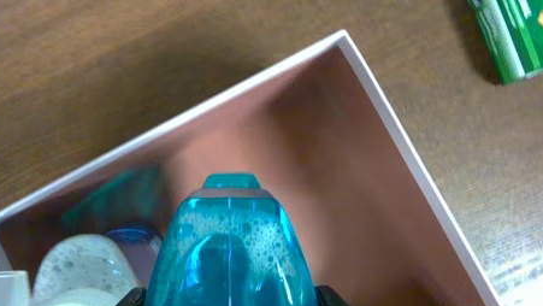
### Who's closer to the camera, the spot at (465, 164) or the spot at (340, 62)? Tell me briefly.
The spot at (340, 62) is nearer.

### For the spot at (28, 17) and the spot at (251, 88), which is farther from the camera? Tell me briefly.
The farther one is the spot at (28, 17).

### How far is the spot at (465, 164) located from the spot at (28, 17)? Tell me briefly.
It comes to 32.2 centimeters.

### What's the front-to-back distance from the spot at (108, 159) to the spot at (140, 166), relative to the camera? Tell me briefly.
Roughly 6.8 centimeters farther from the camera.

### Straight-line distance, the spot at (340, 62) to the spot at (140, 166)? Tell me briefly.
They're about 13.8 centimeters apart.

